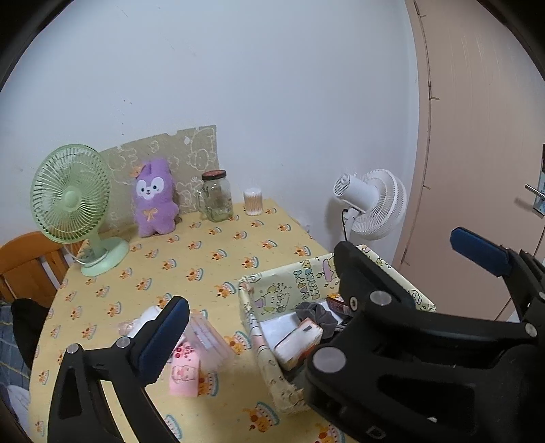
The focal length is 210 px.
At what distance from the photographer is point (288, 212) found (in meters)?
0.836

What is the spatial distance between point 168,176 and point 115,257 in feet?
0.903

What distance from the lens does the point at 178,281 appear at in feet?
1.265

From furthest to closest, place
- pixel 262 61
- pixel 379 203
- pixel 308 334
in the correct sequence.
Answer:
pixel 379 203
pixel 262 61
pixel 308 334

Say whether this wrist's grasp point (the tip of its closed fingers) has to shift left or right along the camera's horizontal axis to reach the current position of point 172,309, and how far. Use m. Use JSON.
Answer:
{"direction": "left", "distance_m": 0.051}

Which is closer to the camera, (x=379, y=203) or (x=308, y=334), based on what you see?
(x=308, y=334)

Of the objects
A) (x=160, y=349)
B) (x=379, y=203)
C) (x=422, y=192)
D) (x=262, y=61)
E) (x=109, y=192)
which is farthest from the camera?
(x=422, y=192)

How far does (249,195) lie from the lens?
0.607 m

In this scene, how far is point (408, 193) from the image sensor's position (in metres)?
1.051

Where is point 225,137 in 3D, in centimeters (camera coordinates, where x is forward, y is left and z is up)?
(60.7, 15.8, 32.6)

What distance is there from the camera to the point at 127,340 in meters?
0.065

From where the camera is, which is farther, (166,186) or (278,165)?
(278,165)

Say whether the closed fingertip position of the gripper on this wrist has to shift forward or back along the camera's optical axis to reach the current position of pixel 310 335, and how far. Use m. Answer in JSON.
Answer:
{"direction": "forward", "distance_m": 0.066}

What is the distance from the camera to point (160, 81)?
429 millimetres

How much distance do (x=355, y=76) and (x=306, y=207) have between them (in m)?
0.629

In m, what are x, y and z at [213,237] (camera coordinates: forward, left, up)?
(0.530, 0.160, 0.003)

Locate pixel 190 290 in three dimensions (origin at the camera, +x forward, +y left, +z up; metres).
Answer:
(0.364, 0.158, -0.098)

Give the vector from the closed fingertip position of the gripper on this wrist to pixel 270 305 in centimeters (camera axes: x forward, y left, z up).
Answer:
(14.6, 0.6, -5.7)

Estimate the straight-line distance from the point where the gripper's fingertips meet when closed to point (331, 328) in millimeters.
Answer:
143

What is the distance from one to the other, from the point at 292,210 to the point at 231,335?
2.057 feet

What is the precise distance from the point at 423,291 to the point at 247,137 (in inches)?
51.71

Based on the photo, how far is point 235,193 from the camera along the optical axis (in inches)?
28.09

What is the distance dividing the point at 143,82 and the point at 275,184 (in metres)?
0.595

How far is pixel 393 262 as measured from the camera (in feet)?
4.250

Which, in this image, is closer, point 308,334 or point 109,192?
point 308,334

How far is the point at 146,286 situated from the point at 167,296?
0.217 feet

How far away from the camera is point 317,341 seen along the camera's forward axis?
198mm
